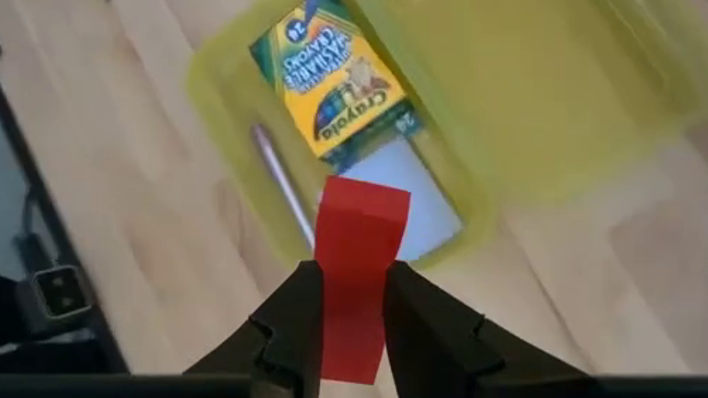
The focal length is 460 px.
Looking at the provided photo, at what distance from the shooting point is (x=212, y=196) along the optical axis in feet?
1.155

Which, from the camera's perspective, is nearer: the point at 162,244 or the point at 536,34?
the point at 536,34

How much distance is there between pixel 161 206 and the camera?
1.188ft

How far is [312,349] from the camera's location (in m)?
0.077

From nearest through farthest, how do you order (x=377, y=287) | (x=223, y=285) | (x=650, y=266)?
(x=377, y=287)
(x=650, y=266)
(x=223, y=285)

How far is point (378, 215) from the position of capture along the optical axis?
0.095m

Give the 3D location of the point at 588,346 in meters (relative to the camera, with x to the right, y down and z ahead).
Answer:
(0.146, 0.093, 0.298)

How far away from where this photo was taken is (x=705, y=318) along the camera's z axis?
0.937ft

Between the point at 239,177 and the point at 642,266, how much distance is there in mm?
276

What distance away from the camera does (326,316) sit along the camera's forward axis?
0.107 meters

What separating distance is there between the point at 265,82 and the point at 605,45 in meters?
0.228

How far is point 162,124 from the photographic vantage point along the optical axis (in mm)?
362

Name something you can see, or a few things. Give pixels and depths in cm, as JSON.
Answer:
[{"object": "flat red rectangular eraser", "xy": [358, 275], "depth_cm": 10.2}, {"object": "pale blue notepad", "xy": [430, 212], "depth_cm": 31.1}, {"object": "yellow-green cardboard crayon box", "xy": [342, 74], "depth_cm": 30.4}, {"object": "slim purple pen", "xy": [282, 184], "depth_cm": 33.9}]

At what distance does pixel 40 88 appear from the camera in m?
0.388

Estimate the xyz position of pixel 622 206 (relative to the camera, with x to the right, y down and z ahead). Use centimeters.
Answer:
(16.4, 0.5, 29.4)

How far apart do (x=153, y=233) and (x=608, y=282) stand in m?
0.331

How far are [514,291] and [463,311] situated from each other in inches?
9.67
